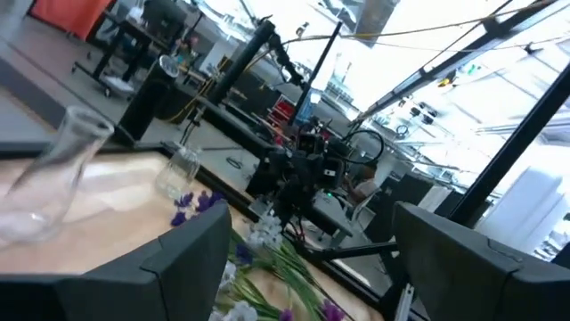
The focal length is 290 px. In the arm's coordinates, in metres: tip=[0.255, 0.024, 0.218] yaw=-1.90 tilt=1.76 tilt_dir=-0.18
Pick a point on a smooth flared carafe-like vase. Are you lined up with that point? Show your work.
Smooth flared carafe-like vase: pixel (36, 200)
Going straight down, the gripper lands: below the image
Error right in the image ≈ -0.194 m
Error up in the image ≈ 0.181 m
Image right, in the arm's axes = (cos(yaw), sin(yaw)) = (cos(-1.90), sin(-1.90)) = (-0.323, -0.946)
Image up, in the arm's axes = (-sin(yaw), cos(yaw)) = (0.946, -0.323)
Move = error right × image right + error up × image up = -0.194 × (-0.323, -0.946) + 0.181 × (0.946, -0.323) = (0.234, 0.125) m
Target = tip + move = (0.255, 0.024) + (0.234, 0.125) = (0.489, 0.149) m
Length of the move = √(0.234² + 0.125²) = 0.265 m
Lined up (within 0.02 m)? 0.265 ≥ 0.02, so no
